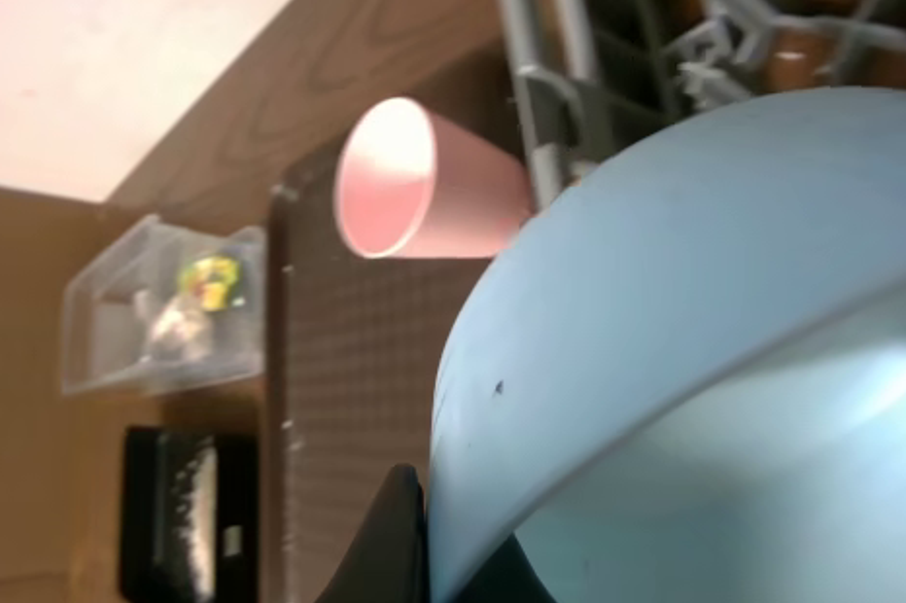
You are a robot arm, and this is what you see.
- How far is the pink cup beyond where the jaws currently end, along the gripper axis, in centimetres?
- About 19.8 centimeters
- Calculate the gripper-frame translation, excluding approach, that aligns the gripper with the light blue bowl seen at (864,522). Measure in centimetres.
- Right by 9.4 centimeters, down by 3.0 centimeters
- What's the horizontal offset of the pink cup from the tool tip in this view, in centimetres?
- Right by 0.4 centimeters
